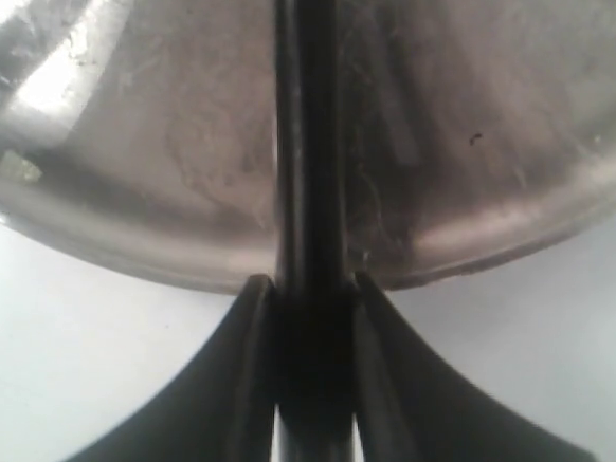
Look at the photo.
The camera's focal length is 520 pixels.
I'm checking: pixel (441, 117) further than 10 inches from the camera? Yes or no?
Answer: no
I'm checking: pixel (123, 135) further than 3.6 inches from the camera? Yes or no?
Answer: yes
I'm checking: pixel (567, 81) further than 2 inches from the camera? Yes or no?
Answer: yes
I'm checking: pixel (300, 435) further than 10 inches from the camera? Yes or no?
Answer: no
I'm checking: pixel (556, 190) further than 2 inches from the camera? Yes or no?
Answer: yes
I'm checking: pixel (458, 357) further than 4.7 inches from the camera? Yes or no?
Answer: yes
